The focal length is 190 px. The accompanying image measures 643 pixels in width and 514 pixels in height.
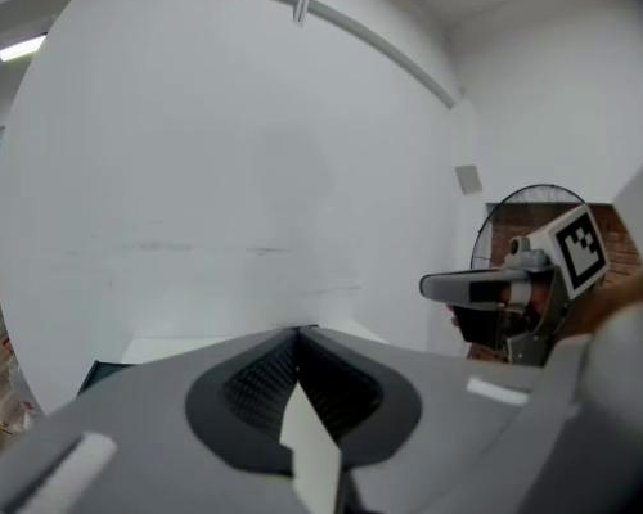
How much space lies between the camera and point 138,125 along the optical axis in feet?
0.997

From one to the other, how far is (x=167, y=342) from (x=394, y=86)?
1.440 meters

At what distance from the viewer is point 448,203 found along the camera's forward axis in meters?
1.143

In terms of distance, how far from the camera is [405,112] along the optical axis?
83.4cm

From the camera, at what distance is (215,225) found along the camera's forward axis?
1.575 ft

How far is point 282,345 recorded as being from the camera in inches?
3.69

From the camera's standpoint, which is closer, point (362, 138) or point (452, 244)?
point (362, 138)

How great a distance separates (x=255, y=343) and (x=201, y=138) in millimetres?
569

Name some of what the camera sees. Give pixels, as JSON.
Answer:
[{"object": "box", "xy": [97, 374]}]

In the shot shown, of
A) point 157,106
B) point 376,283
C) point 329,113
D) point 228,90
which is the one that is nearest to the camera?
point 157,106

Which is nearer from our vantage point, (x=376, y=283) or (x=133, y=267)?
(x=133, y=267)

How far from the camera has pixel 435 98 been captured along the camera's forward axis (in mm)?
1000

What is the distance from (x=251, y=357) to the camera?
0.074m

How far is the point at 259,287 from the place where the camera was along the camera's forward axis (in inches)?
22.90

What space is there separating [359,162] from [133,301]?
899 millimetres

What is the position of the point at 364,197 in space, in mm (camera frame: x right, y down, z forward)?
(174, -233, 747)

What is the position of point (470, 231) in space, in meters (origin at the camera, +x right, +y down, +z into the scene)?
(1.208, -0.175, 1.412)

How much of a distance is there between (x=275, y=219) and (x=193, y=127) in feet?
1.192
